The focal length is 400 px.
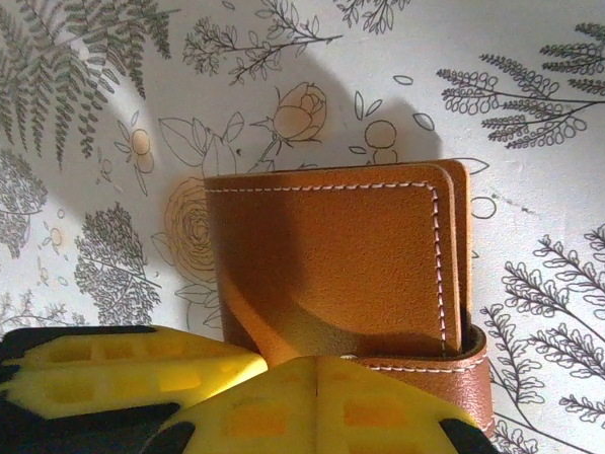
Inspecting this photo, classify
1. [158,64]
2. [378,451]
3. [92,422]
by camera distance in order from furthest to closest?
[158,64], [92,422], [378,451]

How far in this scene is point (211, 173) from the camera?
139mm

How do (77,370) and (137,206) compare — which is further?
(137,206)

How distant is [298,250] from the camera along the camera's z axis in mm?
102

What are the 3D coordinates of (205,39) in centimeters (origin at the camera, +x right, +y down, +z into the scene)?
(-3.2, -6.3, 13.2)

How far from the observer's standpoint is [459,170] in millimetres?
86

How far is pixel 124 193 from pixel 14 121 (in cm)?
8.9

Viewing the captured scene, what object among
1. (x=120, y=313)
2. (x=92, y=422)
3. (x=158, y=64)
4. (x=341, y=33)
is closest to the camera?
(x=92, y=422)

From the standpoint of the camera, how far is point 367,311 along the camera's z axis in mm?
94

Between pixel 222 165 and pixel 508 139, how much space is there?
88 millimetres

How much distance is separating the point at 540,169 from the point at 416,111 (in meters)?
0.03

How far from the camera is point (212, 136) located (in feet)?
0.45

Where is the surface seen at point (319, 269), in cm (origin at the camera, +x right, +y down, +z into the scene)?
(0.4, 1.1, 9.9)

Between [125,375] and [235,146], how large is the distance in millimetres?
75

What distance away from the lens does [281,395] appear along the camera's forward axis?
7.2cm

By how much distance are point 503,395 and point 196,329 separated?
4.29 inches

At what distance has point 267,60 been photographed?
4.77 inches

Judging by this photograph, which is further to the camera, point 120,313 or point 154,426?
point 120,313

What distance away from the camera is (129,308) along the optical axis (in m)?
0.18

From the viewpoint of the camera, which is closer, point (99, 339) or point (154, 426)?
point (154, 426)

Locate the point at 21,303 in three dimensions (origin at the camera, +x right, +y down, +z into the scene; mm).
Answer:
(-160, 44, 227)

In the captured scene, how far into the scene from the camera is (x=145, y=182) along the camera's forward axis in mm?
158

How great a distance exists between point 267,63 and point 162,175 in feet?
0.20
